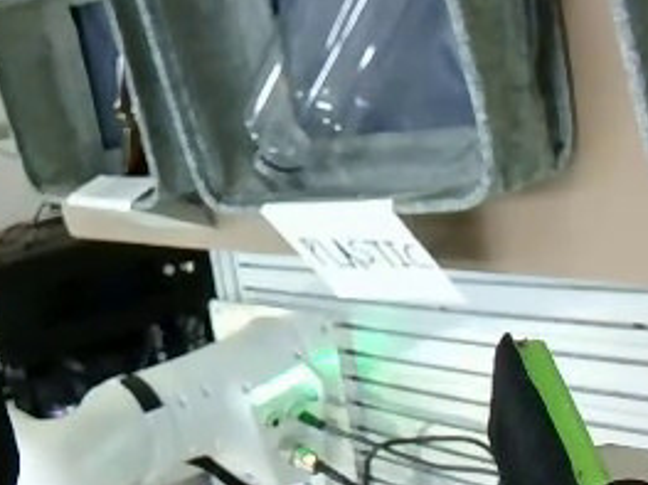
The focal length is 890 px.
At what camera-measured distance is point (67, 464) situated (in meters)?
0.866

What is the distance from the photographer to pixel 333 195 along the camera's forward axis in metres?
0.639

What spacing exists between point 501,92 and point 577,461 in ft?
1.213

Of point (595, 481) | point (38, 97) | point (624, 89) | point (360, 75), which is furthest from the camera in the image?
point (38, 97)

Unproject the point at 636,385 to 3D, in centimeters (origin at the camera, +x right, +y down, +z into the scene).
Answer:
(25.2, 11.6, 68.7)

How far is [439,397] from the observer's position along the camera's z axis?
2.856ft

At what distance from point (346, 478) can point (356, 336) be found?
151 mm

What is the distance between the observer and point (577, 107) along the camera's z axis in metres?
0.504

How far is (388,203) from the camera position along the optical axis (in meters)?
0.526

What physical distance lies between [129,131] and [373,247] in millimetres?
408

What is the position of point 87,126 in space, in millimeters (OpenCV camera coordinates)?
(-255, -124, 941)

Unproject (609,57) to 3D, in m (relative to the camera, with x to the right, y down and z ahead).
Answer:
(0.161, -0.100, 0.478)

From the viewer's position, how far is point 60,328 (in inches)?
77.22

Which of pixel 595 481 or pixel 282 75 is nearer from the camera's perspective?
pixel 595 481

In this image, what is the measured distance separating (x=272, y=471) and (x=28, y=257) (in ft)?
3.549

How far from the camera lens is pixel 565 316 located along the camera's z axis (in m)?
0.729

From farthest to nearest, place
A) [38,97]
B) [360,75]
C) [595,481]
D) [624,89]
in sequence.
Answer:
[38,97] → [360,75] → [624,89] → [595,481]

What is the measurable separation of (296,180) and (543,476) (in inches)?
22.27

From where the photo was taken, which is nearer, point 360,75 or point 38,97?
point 360,75

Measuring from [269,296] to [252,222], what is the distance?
0.868ft

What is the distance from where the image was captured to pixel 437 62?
568 millimetres

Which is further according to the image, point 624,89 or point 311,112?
point 311,112

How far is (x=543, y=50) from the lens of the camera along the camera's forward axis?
0.486 metres
